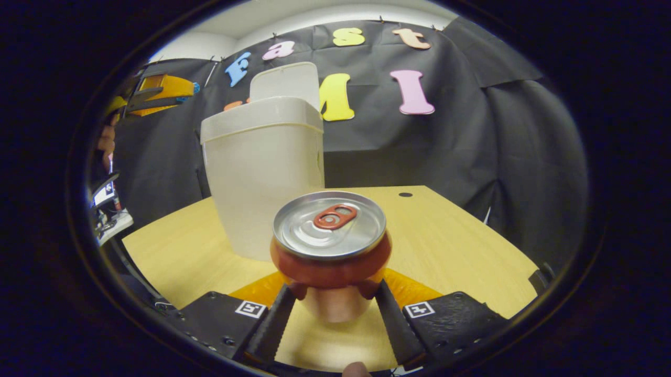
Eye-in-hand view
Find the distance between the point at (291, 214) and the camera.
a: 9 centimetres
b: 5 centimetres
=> a
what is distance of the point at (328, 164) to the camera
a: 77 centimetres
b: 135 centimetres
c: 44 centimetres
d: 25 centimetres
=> a
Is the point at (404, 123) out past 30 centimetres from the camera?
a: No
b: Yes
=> b
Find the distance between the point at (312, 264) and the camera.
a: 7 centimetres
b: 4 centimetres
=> a
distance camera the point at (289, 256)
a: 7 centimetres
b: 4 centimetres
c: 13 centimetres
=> a
